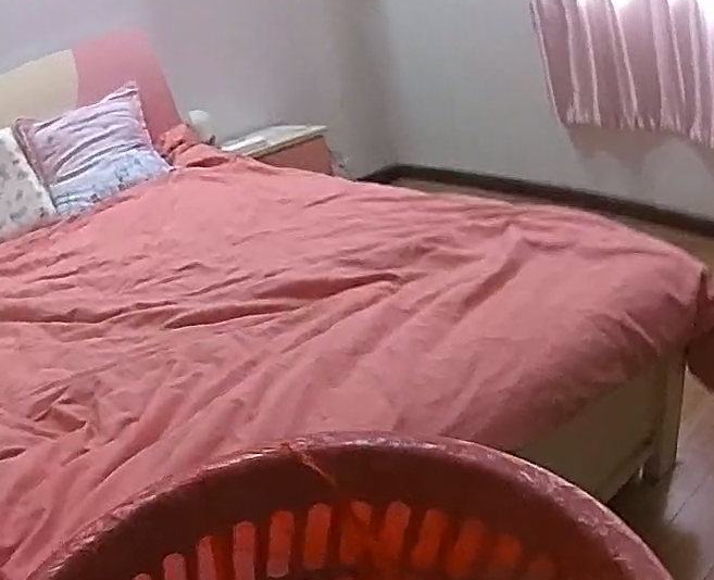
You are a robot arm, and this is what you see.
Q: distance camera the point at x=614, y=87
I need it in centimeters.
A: 218
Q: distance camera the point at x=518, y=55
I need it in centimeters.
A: 249
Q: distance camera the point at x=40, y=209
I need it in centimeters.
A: 194
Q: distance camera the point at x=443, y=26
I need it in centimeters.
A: 271
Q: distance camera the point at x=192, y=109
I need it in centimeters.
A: 256
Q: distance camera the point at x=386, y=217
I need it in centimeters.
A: 134
